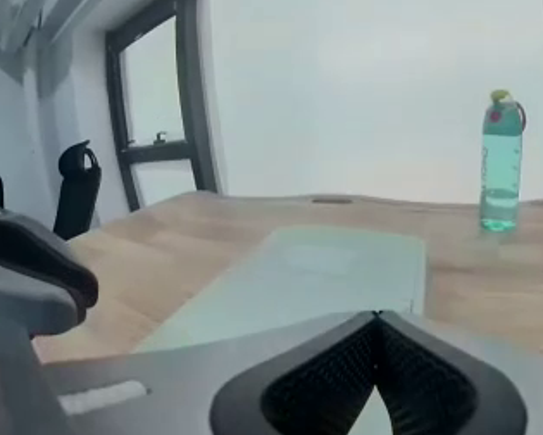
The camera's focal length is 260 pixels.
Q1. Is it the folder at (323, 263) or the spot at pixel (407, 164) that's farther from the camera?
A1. The spot at pixel (407, 164) sits farther back.

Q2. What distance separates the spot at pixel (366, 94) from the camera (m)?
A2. 0.850 meters or so.

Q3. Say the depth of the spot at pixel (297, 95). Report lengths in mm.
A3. About 1027 millimeters from the camera.

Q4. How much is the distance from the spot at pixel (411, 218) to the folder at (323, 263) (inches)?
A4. ~12.2 inches

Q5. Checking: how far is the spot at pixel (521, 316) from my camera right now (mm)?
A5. It's 197 millimeters away.

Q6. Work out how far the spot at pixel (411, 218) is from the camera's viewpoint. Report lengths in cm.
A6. I'd estimate 51.0 centimeters.

